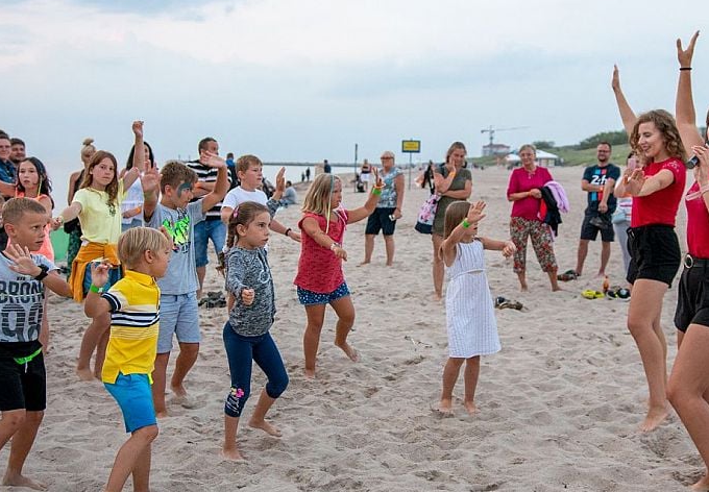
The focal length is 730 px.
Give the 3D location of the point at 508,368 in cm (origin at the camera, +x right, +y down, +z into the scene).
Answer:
(143, 114, 675)

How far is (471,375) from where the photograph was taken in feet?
18.4

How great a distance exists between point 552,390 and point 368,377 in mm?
1604

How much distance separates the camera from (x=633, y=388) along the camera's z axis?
6.07m

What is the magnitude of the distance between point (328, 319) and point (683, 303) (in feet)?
17.0

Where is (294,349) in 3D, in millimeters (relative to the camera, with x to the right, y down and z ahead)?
(-602, 1046, 7403)

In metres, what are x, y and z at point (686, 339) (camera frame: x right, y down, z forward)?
(1.71, 0.48, 3.71)

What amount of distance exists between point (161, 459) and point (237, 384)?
0.70 m

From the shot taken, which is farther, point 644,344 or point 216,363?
point 216,363

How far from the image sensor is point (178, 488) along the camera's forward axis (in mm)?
4356

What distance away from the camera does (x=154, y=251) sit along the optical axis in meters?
3.99

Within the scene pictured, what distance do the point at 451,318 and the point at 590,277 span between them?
6.58 meters

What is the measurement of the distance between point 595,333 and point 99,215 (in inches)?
206

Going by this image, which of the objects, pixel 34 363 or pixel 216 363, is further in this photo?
pixel 216 363

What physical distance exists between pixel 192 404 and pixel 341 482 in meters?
1.86

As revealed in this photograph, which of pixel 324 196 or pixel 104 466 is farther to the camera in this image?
pixel 324 196

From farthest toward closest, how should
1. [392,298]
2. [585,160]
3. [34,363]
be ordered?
[585,160] > [392,298] > [34,363]

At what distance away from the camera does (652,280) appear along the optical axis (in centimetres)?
492

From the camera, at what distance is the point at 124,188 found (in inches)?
261

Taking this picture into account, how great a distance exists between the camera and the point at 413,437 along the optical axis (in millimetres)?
5133

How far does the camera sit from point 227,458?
4777mm

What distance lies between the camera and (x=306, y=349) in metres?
6.49

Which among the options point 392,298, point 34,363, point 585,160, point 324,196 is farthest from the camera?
point 585,160
